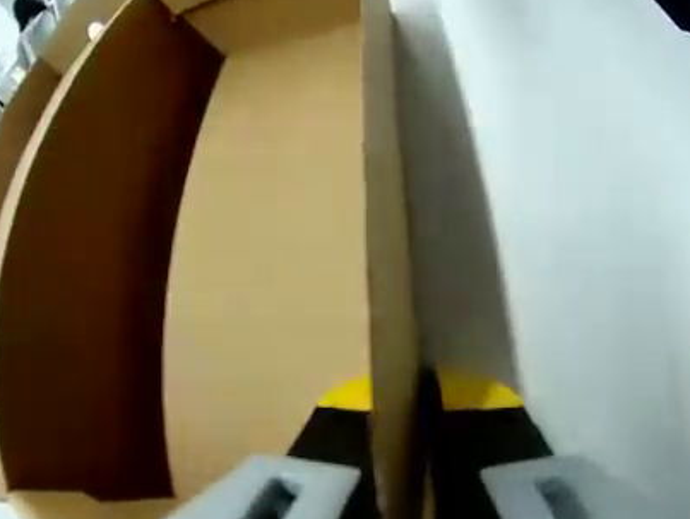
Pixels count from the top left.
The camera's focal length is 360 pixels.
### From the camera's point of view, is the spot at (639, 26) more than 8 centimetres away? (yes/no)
yes

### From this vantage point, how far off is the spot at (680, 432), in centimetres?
8.4 centimetres

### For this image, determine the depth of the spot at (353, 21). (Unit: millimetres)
205 millimetres

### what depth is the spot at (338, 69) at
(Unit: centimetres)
19.2 centimetres

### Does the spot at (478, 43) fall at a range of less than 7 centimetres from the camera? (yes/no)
no

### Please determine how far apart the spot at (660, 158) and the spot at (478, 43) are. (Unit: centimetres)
12.1 centimetres

